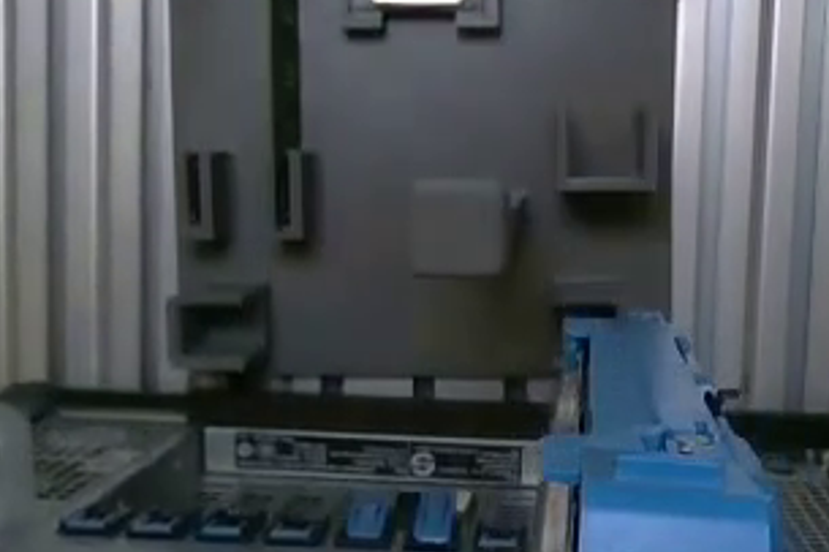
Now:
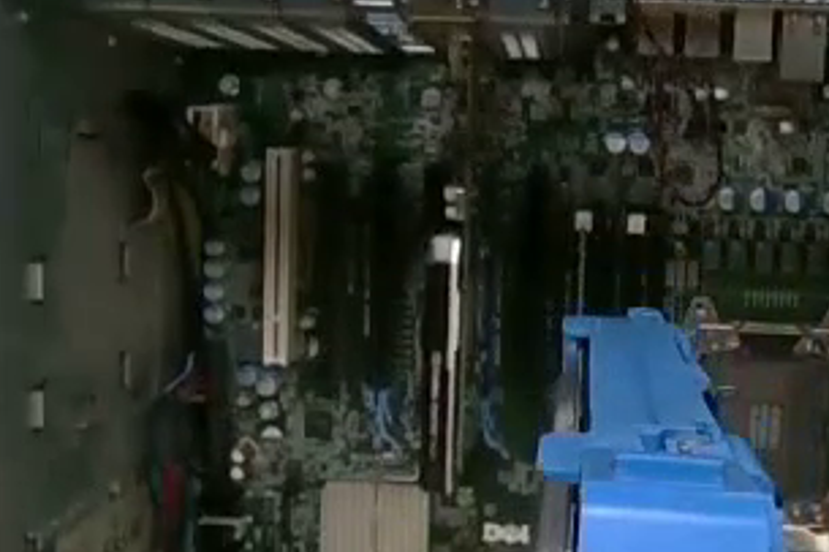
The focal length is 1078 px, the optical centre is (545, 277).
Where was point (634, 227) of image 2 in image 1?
out of view
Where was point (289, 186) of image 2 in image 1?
out of view
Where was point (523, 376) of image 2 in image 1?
out of view
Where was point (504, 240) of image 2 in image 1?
out of view
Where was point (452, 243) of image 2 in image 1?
out of view
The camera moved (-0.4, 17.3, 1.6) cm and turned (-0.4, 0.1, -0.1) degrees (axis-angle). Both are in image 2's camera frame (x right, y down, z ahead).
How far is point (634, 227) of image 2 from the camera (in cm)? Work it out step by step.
Match in image 1: out of view, so can't triangulate
Estimated depth ≈ 40.7 cm
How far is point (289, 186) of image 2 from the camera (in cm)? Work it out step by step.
Match in image 1: out of view, so can't triangulate
Estimated depth ≈ 41.6 cm
